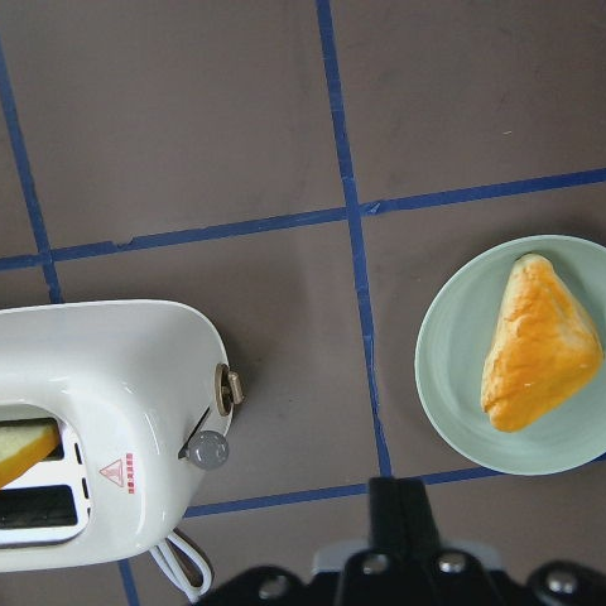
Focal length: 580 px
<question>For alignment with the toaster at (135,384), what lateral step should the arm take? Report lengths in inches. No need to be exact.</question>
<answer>5 in left</answer>
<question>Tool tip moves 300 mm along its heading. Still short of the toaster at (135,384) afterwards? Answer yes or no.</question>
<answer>no</answer>
